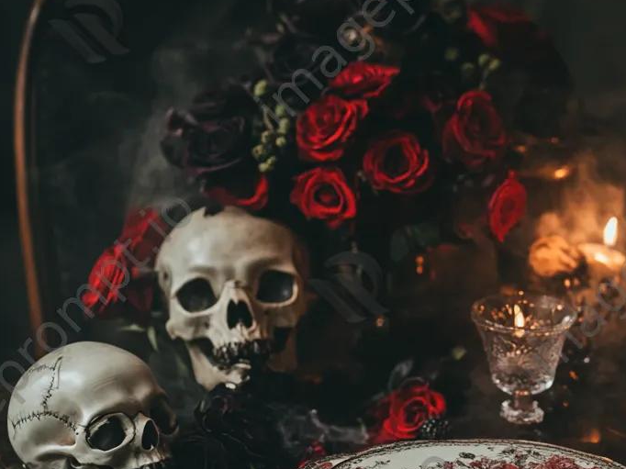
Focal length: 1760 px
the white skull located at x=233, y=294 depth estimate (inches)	57.1
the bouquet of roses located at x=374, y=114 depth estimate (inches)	58.3
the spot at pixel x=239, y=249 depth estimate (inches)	57.7
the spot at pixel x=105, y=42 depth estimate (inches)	67.2
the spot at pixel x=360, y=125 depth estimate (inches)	57.8
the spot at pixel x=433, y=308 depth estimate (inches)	60.0
